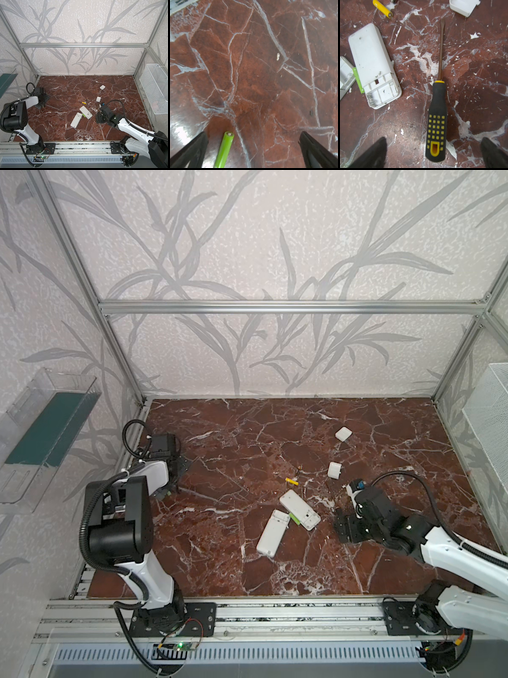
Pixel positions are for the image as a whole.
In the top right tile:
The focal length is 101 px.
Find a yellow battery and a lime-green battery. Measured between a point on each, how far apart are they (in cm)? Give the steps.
Yellow battery: pixel (383, 8), depth ≈ 17.6 cm
Lime-green battery: pixel (358, 80), depth ≈ 16.6 cm
Difference in the image plane ≈ 12.3 cm
Depth difference = 17.6 - 16.6 = 1.0 cm
Total distance = √(difference in the image plane² + depth difference²) = √(12.3² + 1.0²) = 12.3 cm
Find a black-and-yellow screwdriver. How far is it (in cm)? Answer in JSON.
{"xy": [437, 118], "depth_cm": 12.2}
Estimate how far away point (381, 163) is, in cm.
8.4
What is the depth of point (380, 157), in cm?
8.2
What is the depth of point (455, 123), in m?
0.144
